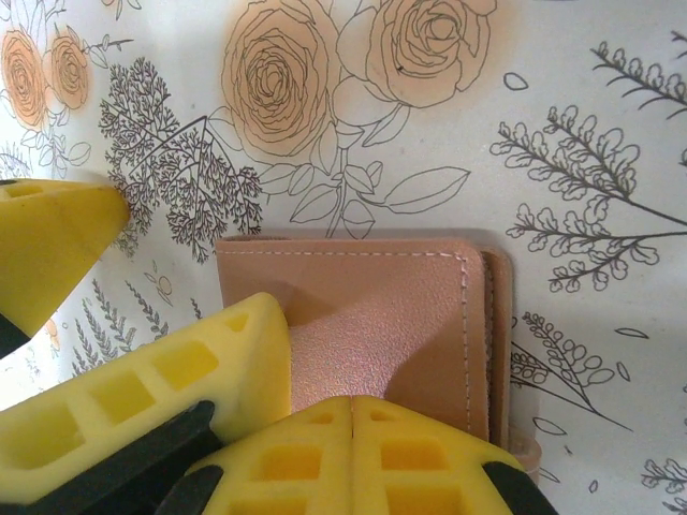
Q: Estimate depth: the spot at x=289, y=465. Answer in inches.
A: 2.8 in
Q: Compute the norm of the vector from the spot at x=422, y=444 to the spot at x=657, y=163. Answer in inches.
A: 2.4 in
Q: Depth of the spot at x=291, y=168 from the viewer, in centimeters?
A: 11.1 cm
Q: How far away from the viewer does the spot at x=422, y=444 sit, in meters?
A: 0.072 m
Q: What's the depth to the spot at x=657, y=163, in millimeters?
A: 68 mm
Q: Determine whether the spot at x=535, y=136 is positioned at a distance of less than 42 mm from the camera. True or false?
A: false
